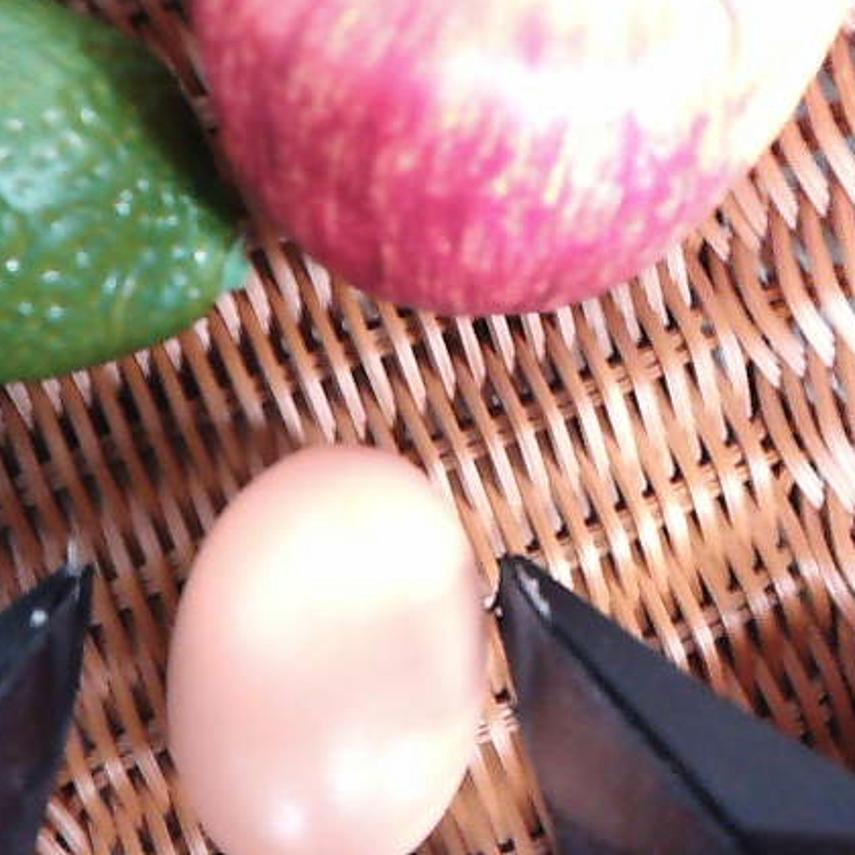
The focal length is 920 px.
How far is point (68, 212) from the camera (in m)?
0.10
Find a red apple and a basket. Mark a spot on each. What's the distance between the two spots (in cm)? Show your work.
Red apple: at (485, 102), depth ≈ 8.2 cm
Basket: at (701, 438), depth ≈ 15.4 cm
Offset in the image plane ≈ 6.1 cm
Depth offset = 15.4 - 8.2 = 7.2 cm
Distance = √(offset in the image plane² + depth offset²) = √(6.1² + 7.2²) = 9.4 cm
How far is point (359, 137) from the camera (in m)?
0.09
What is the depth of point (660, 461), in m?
0.15
